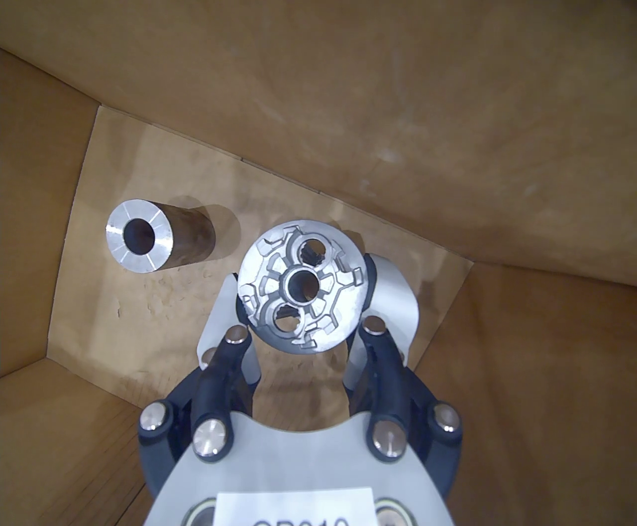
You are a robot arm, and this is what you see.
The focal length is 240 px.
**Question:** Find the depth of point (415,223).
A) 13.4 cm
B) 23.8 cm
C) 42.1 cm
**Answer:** A

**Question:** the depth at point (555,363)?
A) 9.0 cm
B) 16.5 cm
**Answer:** A

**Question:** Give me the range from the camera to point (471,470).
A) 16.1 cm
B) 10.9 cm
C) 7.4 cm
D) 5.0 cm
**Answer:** B

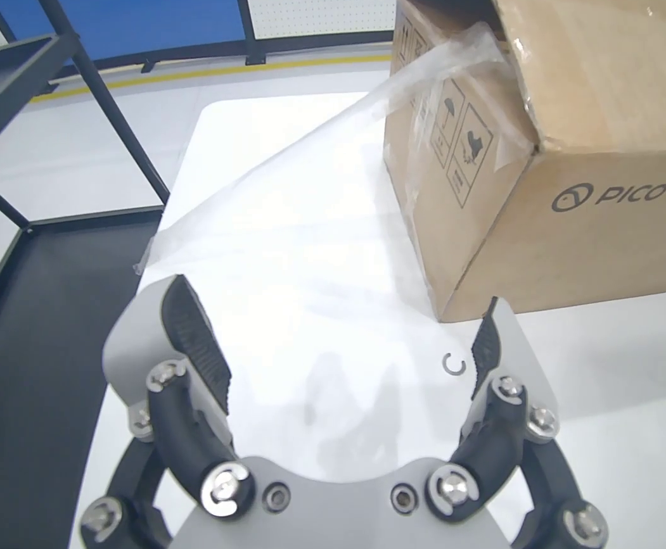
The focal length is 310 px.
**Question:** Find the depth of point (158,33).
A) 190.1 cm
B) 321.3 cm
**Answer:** A

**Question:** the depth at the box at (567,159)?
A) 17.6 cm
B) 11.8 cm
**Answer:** B

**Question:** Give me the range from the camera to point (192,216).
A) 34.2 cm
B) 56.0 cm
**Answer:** A

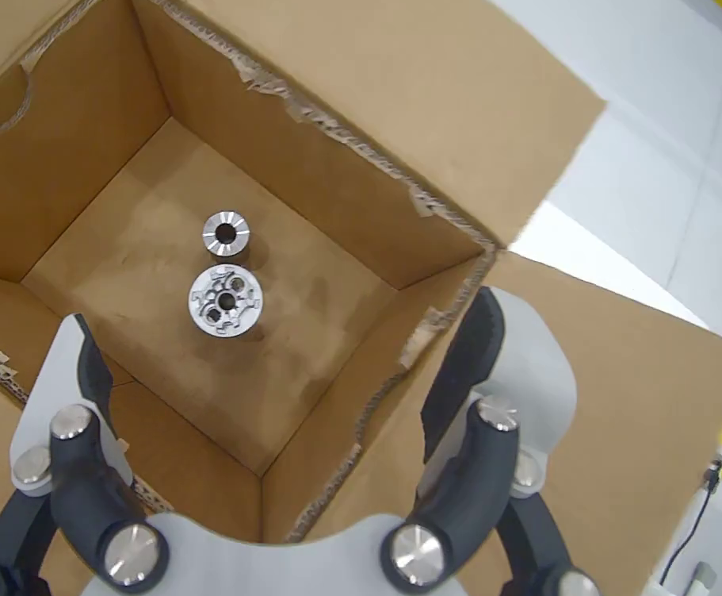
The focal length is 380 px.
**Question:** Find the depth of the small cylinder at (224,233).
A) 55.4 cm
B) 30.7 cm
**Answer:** B

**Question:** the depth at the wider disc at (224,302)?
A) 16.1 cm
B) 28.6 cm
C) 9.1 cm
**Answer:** B

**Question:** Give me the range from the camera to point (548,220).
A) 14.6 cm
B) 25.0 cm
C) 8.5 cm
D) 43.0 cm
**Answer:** D

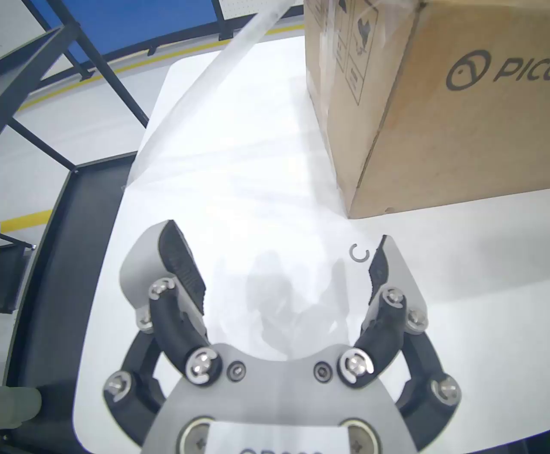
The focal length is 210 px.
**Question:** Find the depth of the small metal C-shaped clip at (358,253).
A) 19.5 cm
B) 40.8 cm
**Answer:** A

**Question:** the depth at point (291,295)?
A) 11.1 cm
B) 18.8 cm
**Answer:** B

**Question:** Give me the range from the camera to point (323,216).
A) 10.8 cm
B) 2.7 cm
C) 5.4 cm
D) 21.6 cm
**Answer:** D

